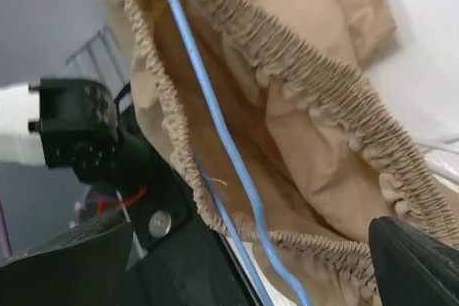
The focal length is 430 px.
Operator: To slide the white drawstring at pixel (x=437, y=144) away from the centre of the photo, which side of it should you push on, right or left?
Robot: left
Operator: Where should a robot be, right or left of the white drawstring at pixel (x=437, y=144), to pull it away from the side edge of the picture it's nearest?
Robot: left
